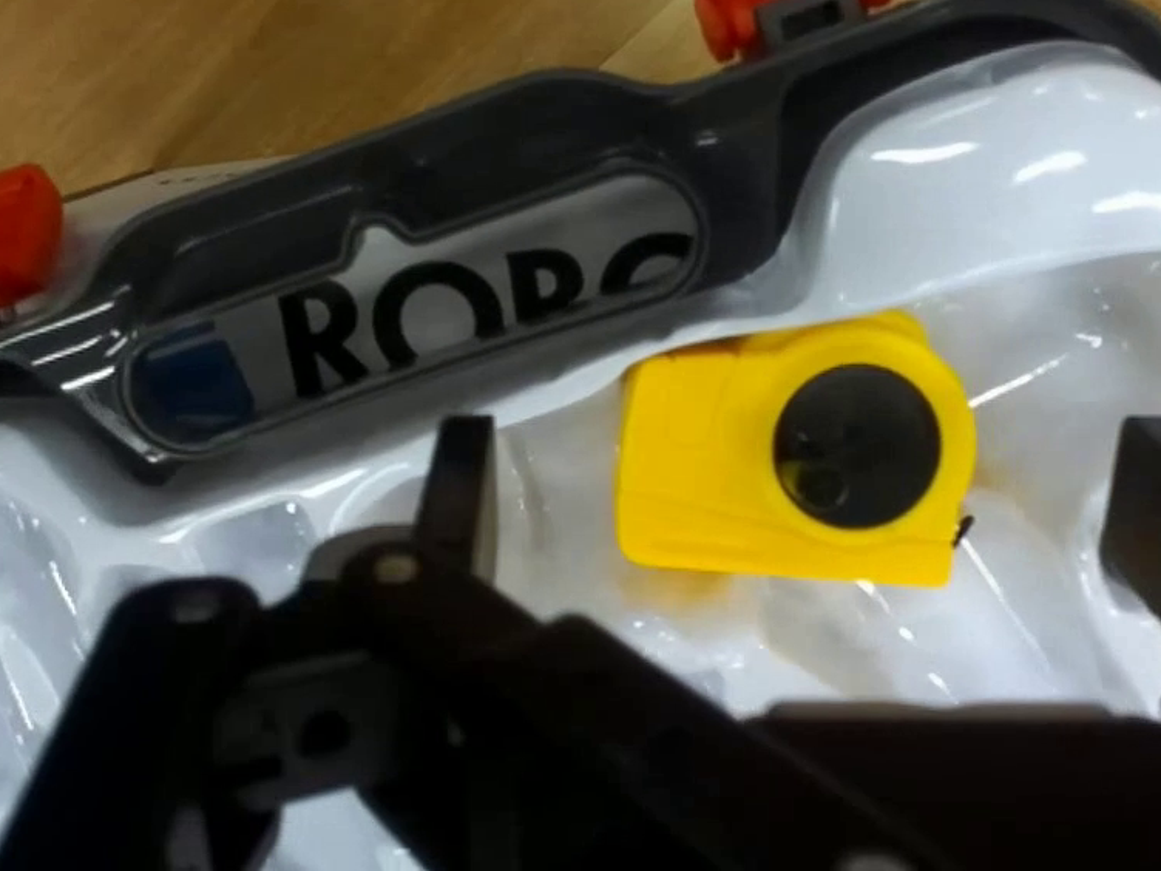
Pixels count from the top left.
(1) Which has the larger distance to the camera, the black disc at column 797, row 453 or the label panel at column 440, row 306?
Solution: The farther one is the label panel.
(2) What's the grasp width for the black disc at column 797, row 453, in centimeters?
Solution: Around 3.1 cm, I'd say.
(3) Could you work out the distance between the label panel at column 440, row 306 and the black disc at column 797, row 453, in centimeters?
Solution: Approximately 8.4 cm.
